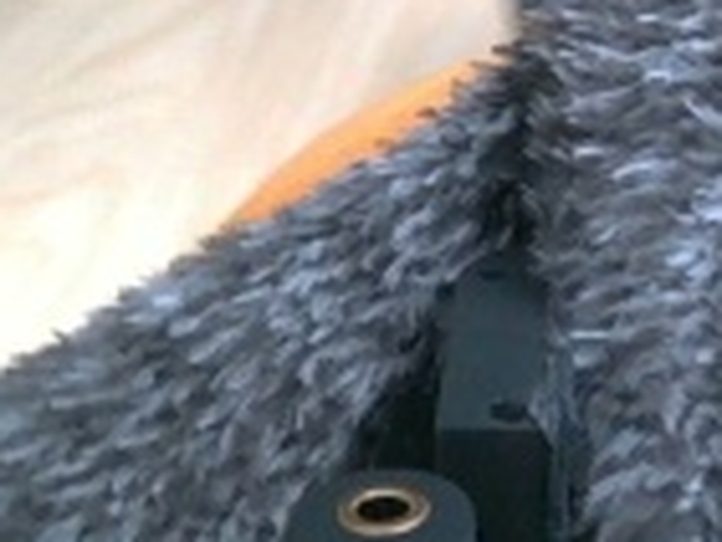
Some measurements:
### distance camera the shaggy grey cloth at <663, 161>
Answer in mm. A rough figure will do.
I'd say 88 mm.

### Measure how far point <688, 161> and the shaggy grey cloth at <663, 161> are from each other. Answer in mm. A rough figure will do.
It comes to 2 mm.

### In terms of distance from the camera, does point <693, 401> exceed point <79, 104>? Return a boolean.
false

### I want the one farther from the camera, point <688, 161> or point <176, 135>.
The more distant is point <176, 135>.

### Let me know the depth of point <627, 391>. Answer in mm. A rough figure will do.
I'd say 82 mm.

### depth from camera for point <248, 432>
Answer in mm. A rough figure will do.
93 mm or so.

